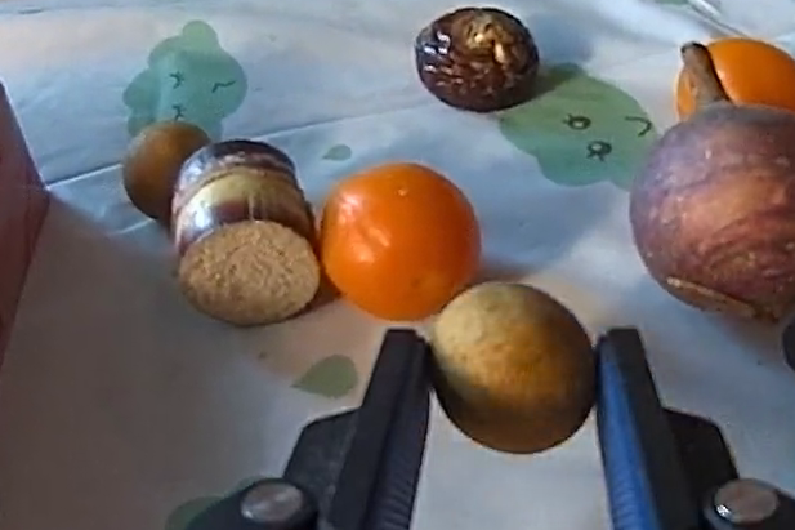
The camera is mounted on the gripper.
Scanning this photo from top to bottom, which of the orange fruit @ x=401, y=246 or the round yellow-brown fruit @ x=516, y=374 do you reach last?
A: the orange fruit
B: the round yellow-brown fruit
B
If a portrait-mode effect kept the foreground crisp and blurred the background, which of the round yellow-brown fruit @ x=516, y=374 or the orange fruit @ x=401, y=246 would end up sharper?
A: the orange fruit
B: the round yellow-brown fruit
B
